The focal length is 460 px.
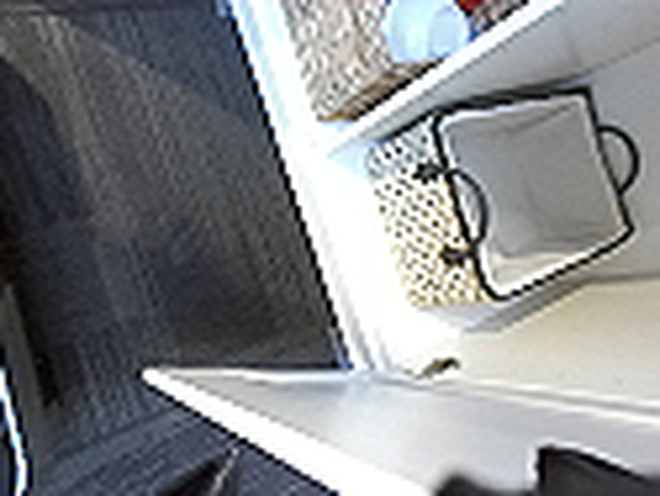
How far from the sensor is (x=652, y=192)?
2.798ft

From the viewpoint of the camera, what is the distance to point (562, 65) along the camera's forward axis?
0.706 metres

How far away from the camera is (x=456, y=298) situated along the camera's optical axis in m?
0.767

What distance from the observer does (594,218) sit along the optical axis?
36.18 inches

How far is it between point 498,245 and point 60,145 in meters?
0.804

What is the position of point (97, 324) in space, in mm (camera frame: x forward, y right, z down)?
(677, -350, 115)

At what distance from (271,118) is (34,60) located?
386 mm

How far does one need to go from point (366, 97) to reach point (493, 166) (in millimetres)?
347

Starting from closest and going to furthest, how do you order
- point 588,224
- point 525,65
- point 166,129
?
point 525,65 → point 166,129 → point 588,224

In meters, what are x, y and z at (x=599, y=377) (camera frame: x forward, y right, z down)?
(0.549, 0.313, 0.151)

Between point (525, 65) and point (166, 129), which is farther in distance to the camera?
point (166, 129)

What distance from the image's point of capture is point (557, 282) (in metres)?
1.050

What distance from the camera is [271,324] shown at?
81.7 cm

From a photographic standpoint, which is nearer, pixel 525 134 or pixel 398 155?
pixel 398 155

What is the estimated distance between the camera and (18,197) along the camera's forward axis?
64.7 centimetres

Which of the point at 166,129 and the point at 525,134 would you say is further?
the point at 525,134

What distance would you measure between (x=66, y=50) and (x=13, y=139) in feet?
0.545

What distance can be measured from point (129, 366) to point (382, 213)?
0.496m

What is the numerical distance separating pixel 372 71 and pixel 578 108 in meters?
0.432

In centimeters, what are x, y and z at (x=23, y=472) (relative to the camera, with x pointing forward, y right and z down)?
(39.4, -27.2, 20.0)

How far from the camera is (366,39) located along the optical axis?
0.660 meters

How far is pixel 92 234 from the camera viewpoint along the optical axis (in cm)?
68.9

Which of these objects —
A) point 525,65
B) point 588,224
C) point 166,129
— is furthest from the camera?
point 588,224
